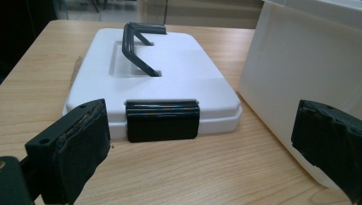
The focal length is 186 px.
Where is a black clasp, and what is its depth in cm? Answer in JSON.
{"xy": [162, 120], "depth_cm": 16.7}
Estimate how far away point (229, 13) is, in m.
1.60
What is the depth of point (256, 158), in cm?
17.4
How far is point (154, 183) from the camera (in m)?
0.14
